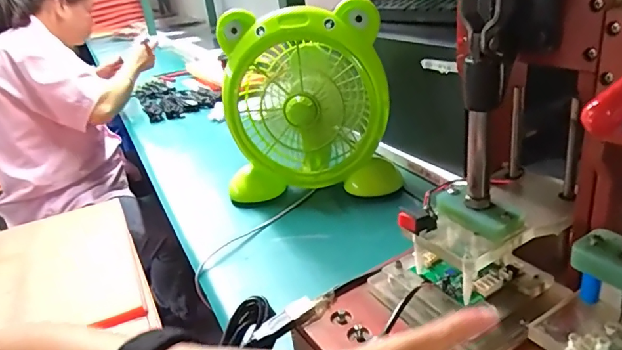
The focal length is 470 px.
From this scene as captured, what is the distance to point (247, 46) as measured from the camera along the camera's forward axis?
26.19 inches

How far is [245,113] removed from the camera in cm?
73.3

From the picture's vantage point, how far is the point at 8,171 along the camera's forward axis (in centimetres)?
122.0

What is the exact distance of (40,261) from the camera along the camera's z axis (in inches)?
41.17

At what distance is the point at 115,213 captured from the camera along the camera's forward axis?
114.0 centimetres

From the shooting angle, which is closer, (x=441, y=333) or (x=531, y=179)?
(x=441, y=333)

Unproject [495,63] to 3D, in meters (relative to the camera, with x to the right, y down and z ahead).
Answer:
(0.114, -0.069, 0.288)

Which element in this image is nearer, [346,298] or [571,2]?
[571,2]

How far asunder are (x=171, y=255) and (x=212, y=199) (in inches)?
7.22

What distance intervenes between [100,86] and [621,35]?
1.20 metres

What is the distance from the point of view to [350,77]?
2.494ft

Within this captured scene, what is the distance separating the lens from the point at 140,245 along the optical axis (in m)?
1.27

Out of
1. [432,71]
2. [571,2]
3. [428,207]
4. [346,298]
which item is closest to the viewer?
[571,2]

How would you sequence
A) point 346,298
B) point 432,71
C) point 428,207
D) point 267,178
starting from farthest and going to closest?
point 267,178, point 432,71, point 346,298, point 428,207

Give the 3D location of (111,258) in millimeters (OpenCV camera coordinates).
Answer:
(-439, 183, 1070)

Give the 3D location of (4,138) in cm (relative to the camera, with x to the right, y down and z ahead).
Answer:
(-73.5, -8.7, 117.2)

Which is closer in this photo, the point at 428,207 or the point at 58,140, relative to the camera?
the point at 428,207

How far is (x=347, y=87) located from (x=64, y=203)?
2.890 feet

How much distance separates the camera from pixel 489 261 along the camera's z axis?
11.94 inches

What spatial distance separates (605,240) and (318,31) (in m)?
0.47

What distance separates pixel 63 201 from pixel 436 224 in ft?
3.87

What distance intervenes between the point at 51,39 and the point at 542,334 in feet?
3.97

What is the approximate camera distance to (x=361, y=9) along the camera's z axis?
0.63 meters
